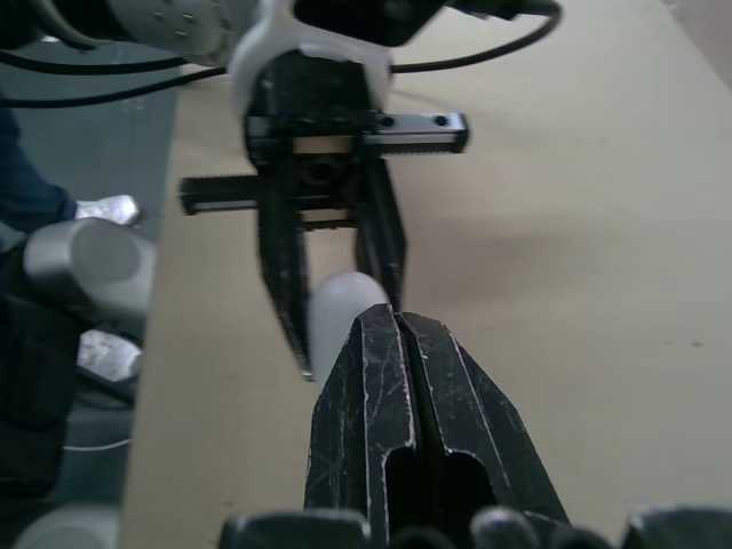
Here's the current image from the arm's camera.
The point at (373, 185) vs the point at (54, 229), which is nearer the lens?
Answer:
The point at (373, 185) is closer to the camera.
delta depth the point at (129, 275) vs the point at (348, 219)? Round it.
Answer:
About 20 centimeters.
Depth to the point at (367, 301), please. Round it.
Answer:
Depth: 11 centimeters.
